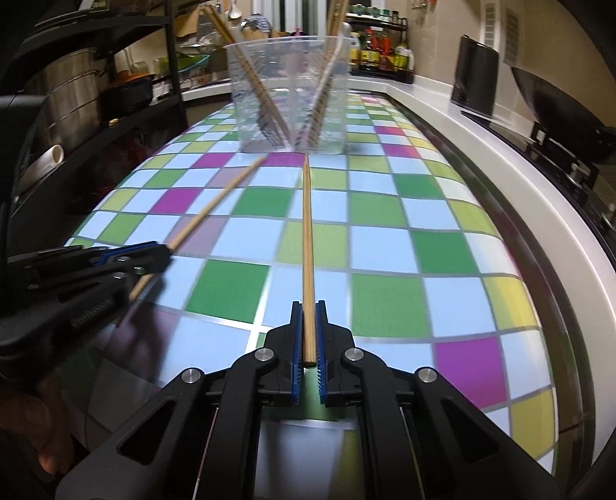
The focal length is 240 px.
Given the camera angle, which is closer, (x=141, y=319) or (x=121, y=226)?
(x=141, y=319)

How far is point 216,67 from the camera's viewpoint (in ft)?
3.406

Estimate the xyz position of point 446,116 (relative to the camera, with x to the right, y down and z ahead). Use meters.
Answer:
(0.246, -0.240, 0.315)

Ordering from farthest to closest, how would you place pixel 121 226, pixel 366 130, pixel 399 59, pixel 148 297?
pixel 399 59 → pixel 366 130 → pixel 121 226 → pixel 148 297

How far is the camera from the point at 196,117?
2.649ft

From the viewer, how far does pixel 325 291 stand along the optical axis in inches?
5.69

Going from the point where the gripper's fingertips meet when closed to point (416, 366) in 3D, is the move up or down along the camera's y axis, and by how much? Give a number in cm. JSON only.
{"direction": "down", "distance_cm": 2.6}

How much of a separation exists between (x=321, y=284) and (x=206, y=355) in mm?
82

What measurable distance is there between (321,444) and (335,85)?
12.60 inches

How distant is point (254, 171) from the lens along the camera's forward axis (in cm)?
25.3

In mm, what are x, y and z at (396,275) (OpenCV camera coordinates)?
(59, 16, 150)

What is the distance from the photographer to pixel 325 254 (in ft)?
0.543

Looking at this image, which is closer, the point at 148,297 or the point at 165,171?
the point at 148,297

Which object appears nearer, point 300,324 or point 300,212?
point 300,324

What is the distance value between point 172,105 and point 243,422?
102.6 centimetres

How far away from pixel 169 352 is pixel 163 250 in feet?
0.246

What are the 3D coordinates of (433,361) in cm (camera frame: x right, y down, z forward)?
(7.0, 6.1, 10.8)

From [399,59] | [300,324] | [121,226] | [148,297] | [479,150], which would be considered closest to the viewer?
[300,324]

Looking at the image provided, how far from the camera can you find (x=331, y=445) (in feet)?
0.272

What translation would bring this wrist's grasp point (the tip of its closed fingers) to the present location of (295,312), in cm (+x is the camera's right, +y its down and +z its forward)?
(-0.7, -0.7, -1.7)

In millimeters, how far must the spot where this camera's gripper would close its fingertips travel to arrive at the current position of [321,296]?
17

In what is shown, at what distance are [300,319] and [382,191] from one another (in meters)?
0.163

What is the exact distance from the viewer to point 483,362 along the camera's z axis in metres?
0.099

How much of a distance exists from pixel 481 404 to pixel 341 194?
0.669 feet

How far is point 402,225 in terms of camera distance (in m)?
0.184

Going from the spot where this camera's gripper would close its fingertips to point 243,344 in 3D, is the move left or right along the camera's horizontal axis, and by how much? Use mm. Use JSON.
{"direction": "left", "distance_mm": 36}

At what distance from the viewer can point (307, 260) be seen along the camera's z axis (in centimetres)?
16.0
